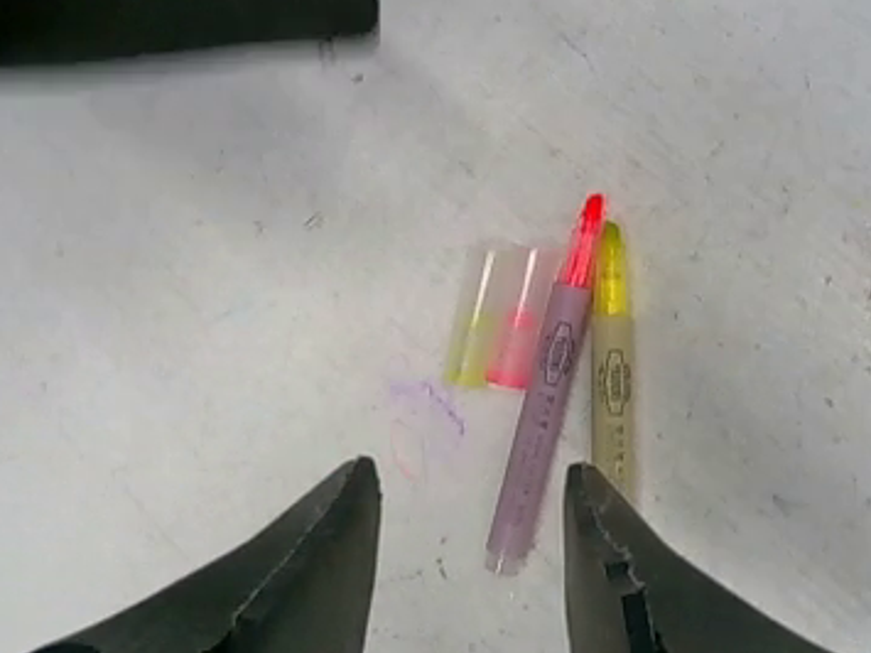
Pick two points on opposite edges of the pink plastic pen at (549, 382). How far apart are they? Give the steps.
Physical span ≈ 10.7 cm
Opposite edges: (503, 574), (596, 195)
Span in the image = sqrt((596 - 503)^2 + (574 - 195)^2) = 390 px
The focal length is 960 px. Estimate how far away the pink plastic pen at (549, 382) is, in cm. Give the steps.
Distance from the camera = focal length * physical span / span in the image = 960 * 10.7 / 390 = 26.3 cm
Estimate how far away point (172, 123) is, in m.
0.313
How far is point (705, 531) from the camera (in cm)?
25.3
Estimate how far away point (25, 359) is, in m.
0.332
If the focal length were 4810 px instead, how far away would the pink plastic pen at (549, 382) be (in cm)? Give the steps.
Distance from the camera = focal length * physical span / span in the image = 4810 * 10.7 / 390 = 132.0 cm
